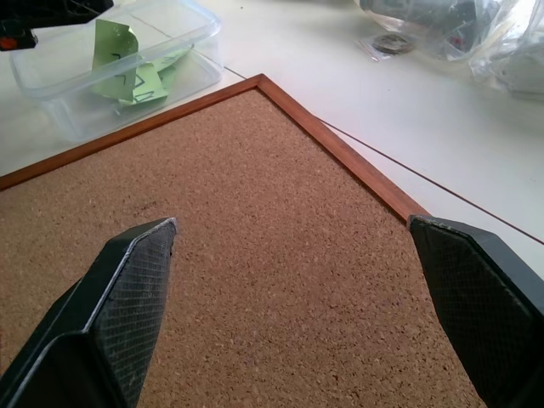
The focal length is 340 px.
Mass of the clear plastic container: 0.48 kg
Tell me how far into the scene the spot at pixel (x=325, y=240) sits, measured from the camera.
Answer: That's 0.228 metres.
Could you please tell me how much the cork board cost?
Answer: I'm sorry, but the photo can't show what the cork board cost.
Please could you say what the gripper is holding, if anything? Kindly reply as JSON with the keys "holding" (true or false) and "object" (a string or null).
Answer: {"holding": false, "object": null}
Depth to the point seen at (x=137, y=71), please.
Answer: The depth is 0.348 metres.
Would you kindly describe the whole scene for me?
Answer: A cork board with a reddish-brown wooden frame lies on a white surface, with two dark gripper fingers reaching over it. Behind it are a clear plastic container with green pieces of paper or a similar material, and some clear plastic bags or wrapping at the upper right.
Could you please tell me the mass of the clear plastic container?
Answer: It is 0.48 kg.
